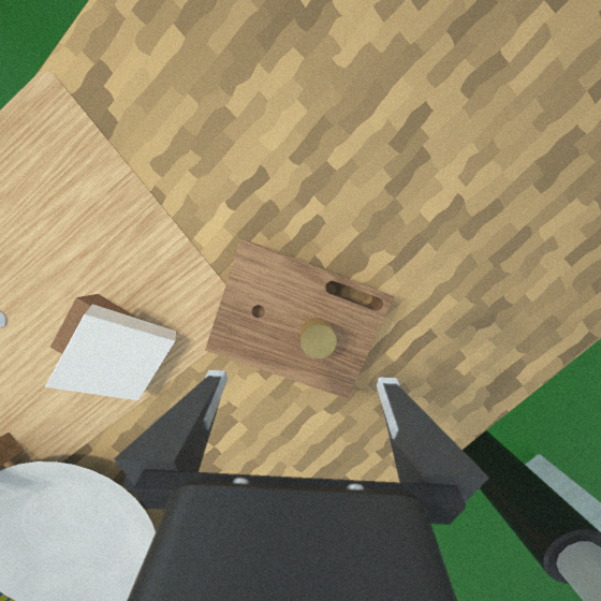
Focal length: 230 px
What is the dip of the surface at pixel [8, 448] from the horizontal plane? Around 90°.
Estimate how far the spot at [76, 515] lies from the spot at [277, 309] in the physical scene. Around 15.2 in.
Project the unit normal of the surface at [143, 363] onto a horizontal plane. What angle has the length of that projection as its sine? Around 28°.
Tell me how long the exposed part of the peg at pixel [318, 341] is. Around 1.0 in.
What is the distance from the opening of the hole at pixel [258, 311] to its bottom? Around 0.4 in.
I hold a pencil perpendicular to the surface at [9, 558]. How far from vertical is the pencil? Around 21°.
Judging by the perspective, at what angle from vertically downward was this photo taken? Around 10°.
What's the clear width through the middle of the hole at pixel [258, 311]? Around 0.5 in.
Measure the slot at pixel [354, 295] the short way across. Around 0.5 in.
